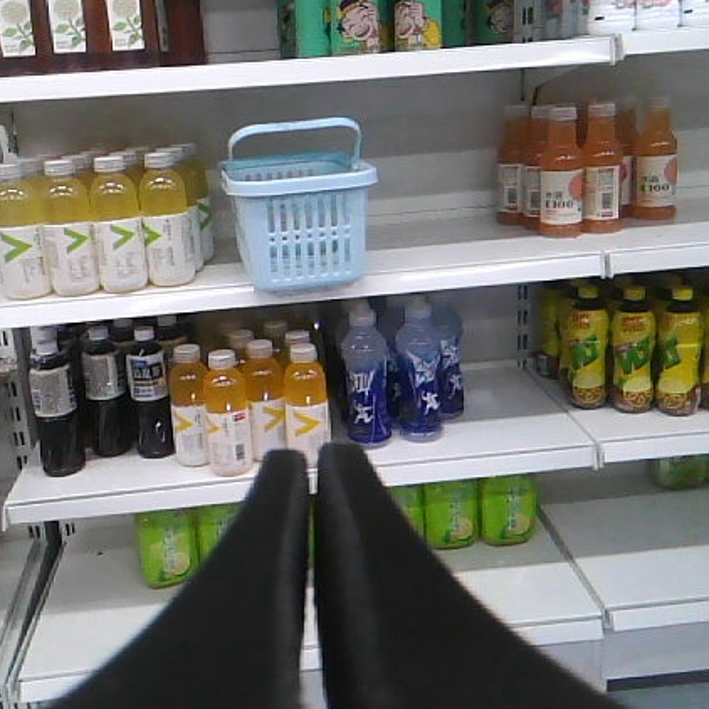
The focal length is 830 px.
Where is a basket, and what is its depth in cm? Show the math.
Location: (299, 204)
Edges: (236, 211), (365, 199)
Span in the image = √((365 − 236)² + (211 − 199)²) = 130 px
True span ≈ 16.6 cm
Distance = focal length × true span / span in the image = 830 × 16.6 / 130 = 106.0 cm
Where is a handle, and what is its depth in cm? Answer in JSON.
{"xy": [247, 131], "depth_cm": 103.5}
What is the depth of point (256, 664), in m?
0.07
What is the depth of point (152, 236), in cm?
112.9
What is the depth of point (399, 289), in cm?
115.4
